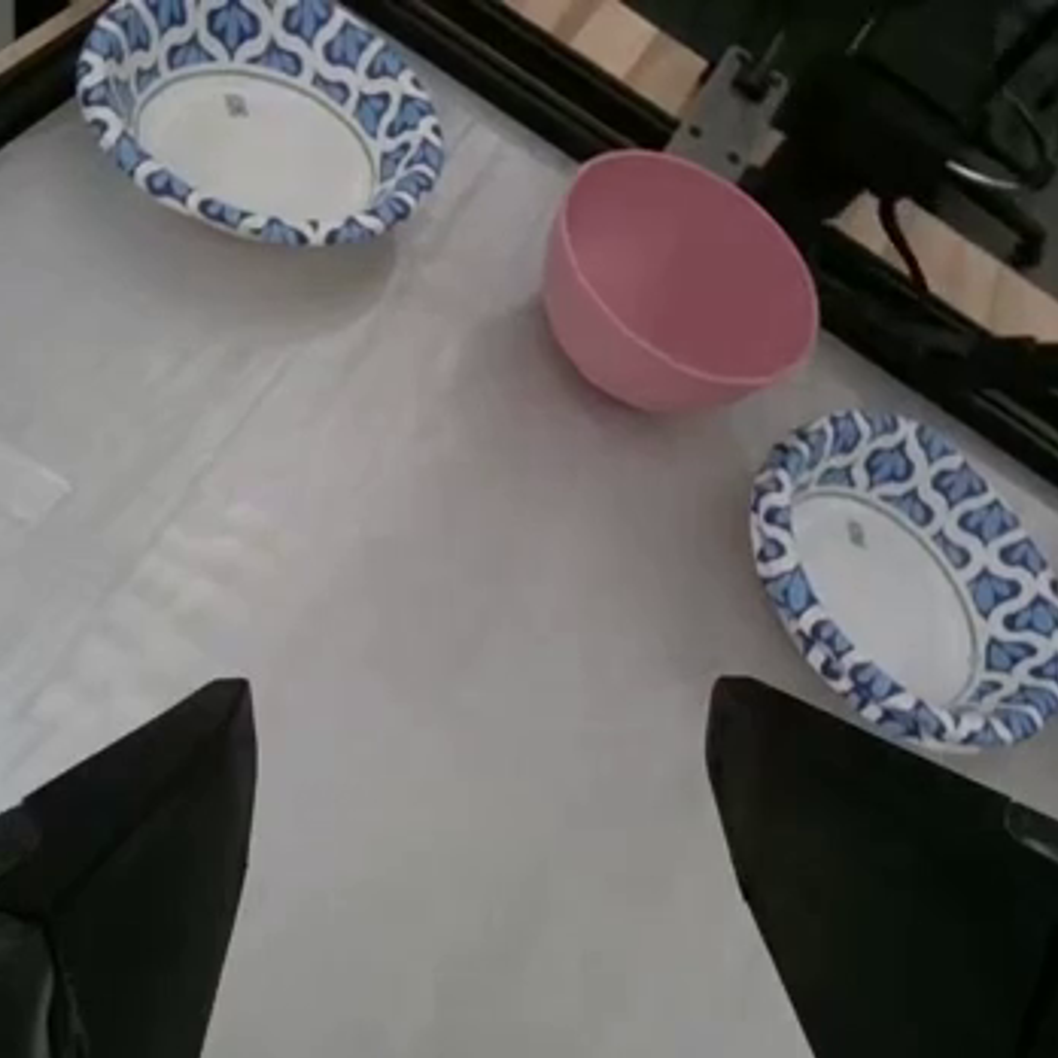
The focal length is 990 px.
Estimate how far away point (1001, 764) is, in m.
0.509
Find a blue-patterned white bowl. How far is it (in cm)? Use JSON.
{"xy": [901, 563], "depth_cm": 53.5}
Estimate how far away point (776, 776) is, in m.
0.090
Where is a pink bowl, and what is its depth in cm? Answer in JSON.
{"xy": [676, 275], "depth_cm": 54.4}
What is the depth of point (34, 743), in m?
0.361
